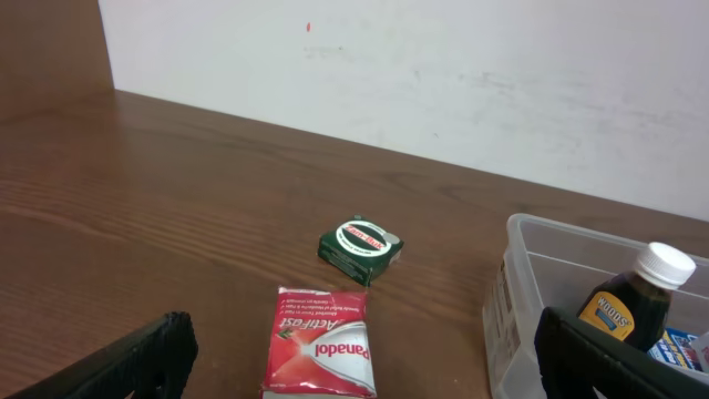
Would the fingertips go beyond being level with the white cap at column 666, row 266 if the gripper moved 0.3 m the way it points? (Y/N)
Y.

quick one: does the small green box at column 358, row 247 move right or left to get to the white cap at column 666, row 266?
Right.

